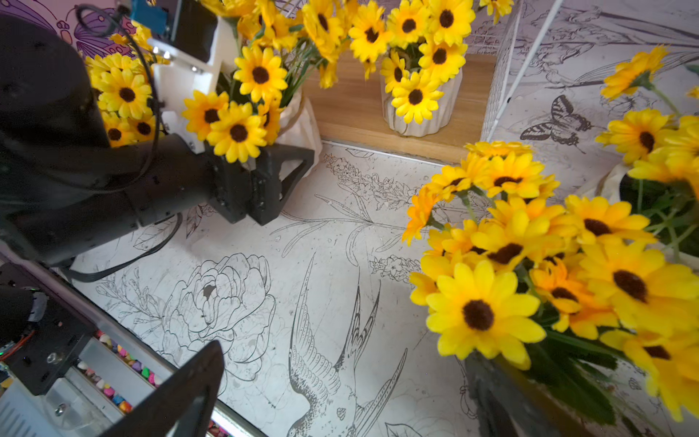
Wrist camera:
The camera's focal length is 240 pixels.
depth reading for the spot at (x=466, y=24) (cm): 18.6
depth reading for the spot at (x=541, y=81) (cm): 33.7
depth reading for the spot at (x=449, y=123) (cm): 31.6
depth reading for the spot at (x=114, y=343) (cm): 27.8
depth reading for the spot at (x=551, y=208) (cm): 12.3
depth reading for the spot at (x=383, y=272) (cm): 26.1
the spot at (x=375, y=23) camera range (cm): 20.3
